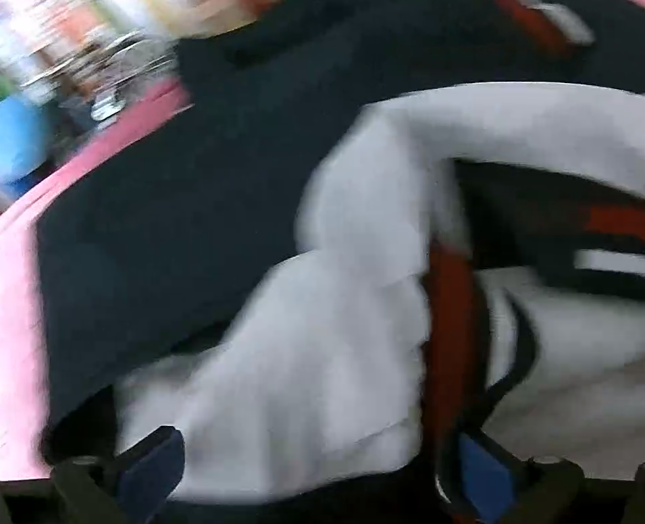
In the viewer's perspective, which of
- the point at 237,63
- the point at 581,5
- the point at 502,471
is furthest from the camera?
the point at 237,63

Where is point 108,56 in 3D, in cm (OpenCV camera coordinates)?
(-19.4, -19.2, 40.6)

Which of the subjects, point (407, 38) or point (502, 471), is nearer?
point (502, 471)

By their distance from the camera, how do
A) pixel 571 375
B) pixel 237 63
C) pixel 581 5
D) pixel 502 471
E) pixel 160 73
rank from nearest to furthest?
pixel 502 471 → pixel 571 375 → pixel 581 5 → pixel 237 63 → pixel 160 73

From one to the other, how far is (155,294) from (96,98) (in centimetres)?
27.0

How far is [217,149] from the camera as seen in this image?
0.922ft

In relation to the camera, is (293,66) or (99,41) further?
(99,41)

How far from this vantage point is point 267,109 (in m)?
0.278

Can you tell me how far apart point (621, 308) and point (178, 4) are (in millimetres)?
430

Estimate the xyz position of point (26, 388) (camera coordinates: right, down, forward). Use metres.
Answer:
(-0.191, 0.076, 0.276)

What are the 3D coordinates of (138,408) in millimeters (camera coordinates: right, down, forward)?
(-88, 68, 221)

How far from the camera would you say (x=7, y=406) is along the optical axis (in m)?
0.276

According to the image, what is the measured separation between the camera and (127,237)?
0.905 feet

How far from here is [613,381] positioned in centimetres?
14.8

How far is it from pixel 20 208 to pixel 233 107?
0.829ft

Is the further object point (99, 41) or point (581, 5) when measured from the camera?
point (99, 41)

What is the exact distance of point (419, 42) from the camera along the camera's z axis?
0.855 feet

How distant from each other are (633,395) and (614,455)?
22 millimetres

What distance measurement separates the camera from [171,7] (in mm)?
413

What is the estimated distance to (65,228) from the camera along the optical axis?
311 millimetres

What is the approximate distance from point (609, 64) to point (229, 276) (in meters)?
0.223

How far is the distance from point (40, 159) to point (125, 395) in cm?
27.7

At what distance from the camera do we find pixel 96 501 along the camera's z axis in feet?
0.233
